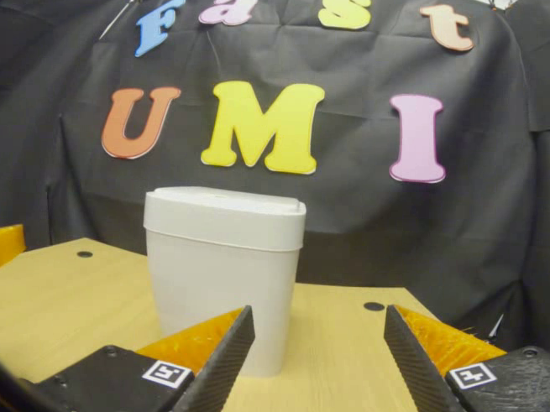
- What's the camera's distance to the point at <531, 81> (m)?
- It's about 0.476 meters away.
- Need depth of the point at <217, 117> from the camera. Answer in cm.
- The point at <217, 117> sits about 77.9 centimeters away.
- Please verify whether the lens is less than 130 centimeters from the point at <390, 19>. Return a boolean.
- True
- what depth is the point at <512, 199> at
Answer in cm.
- Somewhere near 56.9 centimeters.
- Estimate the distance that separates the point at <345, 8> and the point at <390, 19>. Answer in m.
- 0.171 meters
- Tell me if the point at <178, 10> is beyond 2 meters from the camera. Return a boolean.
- False
